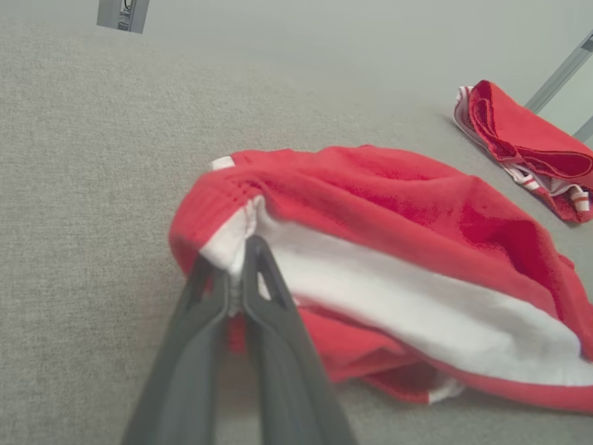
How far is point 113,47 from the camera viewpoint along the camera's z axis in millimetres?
297

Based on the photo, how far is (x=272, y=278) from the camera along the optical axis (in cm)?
8.7

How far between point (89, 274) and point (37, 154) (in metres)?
0.076

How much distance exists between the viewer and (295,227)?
11.7 cm

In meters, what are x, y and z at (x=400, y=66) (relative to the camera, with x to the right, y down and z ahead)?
(0.216, -0.327, 0.882)

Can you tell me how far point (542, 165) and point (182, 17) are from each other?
1.786 feet

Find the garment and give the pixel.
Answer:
[417, 234]

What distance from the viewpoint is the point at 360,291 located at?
0.133 meters

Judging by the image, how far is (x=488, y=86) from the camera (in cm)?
47.8

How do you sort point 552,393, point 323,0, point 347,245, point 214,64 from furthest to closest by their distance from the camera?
point 323,0 → point 214,64 → point 552,393 → point 347,245

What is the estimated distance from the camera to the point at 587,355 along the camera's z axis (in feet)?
0.813

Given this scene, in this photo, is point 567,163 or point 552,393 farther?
point 567,163

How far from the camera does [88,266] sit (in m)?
0.157

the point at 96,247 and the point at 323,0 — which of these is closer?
the point at 96,247

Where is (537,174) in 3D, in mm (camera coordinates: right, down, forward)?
(246, -49, 446)

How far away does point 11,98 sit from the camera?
206mm

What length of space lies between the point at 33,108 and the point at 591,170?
46.9 centimetres

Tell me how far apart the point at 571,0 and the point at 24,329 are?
3.806ft
